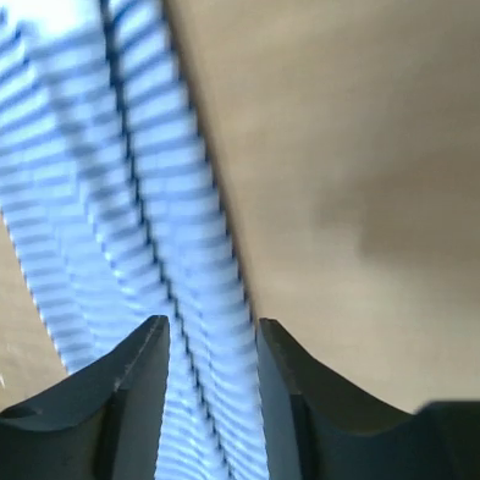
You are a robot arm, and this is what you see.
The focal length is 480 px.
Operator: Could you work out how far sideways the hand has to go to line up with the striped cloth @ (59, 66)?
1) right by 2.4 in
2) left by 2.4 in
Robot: 2) left by 2.4 in
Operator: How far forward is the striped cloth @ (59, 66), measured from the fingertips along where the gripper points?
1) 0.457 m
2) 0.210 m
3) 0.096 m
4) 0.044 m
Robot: 3) 0.096 m
